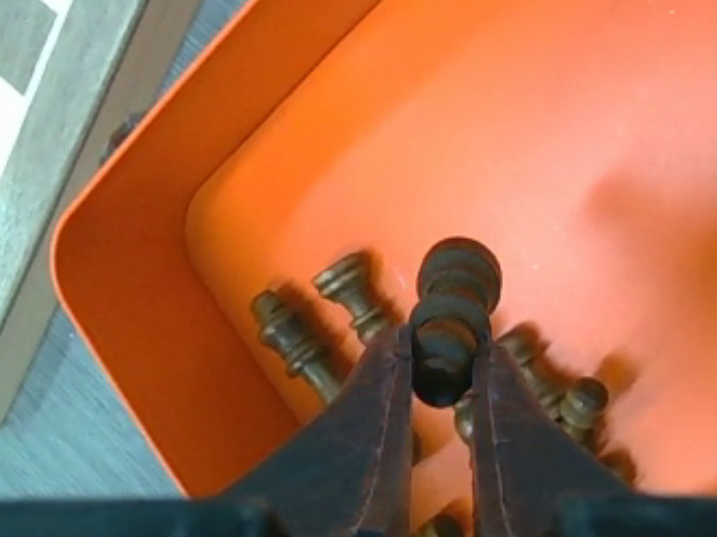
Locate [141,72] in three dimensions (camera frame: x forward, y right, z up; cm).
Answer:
(27.7, -6.8, 6.2)

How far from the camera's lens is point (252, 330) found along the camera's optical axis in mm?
284

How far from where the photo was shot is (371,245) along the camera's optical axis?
0.846ft

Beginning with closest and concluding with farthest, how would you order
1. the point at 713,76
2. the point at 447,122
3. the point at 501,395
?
the point at 501,395 → the point at 713,76 → the point at 447,122

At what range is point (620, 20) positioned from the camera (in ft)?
0.692

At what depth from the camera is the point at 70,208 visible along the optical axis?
0.773 feet

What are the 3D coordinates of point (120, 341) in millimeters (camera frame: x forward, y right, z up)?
(248, -66, -20)

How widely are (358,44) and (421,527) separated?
0.144 m

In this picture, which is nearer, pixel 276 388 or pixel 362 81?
pixel 362 81

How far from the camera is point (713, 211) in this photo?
208 millimetres

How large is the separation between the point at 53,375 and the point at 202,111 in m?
0.152

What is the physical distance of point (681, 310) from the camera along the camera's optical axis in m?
0.216

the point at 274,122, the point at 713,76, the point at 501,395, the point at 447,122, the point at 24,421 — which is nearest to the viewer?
the point at 501,395

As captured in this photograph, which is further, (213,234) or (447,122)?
(213,234)

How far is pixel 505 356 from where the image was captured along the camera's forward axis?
130 millimetres

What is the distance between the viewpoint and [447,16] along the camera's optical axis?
9.18 inches

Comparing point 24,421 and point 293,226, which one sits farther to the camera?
point 24,421

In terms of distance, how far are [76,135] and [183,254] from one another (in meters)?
0.050

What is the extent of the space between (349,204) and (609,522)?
0.226 meters

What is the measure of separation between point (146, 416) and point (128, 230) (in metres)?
0.058

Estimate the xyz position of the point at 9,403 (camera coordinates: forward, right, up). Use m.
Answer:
(0.348, -0.134, -0.053)

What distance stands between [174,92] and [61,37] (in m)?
0.081

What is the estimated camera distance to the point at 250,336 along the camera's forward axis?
0.935ft
